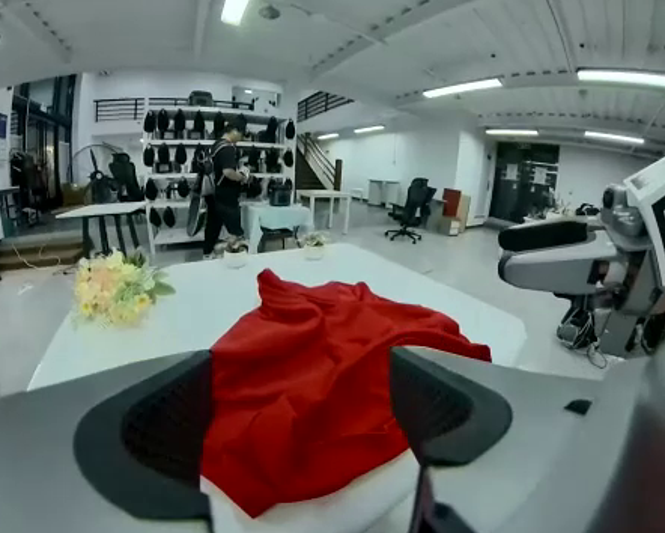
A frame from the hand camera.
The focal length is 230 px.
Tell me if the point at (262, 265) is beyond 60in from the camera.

No

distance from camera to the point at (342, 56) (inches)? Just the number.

94.3

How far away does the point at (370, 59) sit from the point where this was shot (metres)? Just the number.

2.535

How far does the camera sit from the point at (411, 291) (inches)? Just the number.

20.7

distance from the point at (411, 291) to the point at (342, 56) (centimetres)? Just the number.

350.5

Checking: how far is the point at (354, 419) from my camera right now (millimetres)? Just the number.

212

